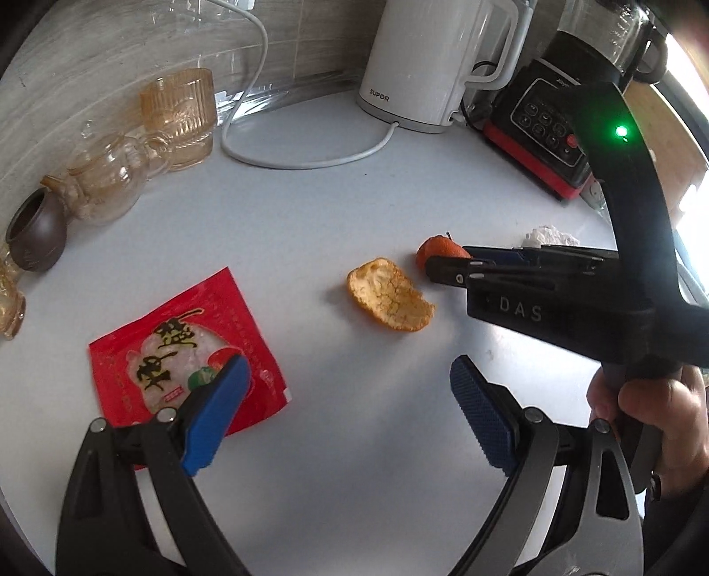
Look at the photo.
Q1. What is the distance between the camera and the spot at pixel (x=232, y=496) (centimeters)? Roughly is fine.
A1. Around 10cm

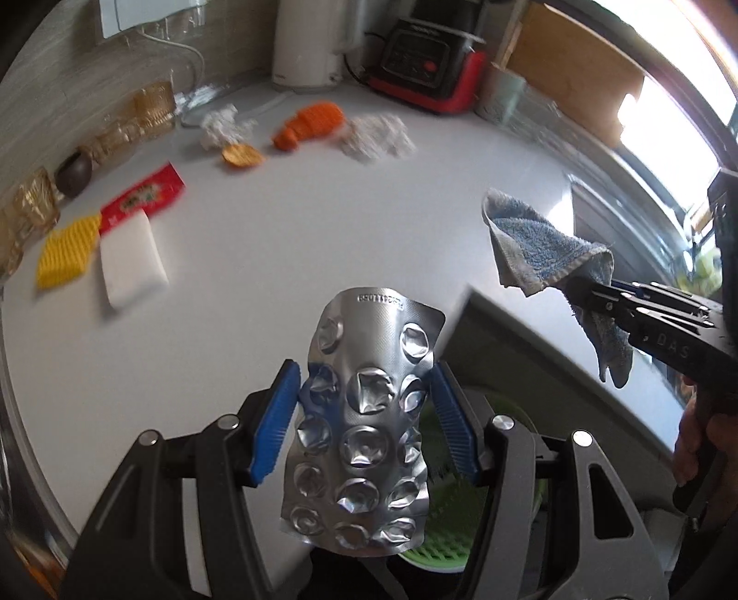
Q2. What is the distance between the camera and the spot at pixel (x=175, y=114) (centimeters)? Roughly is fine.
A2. Around 36cm

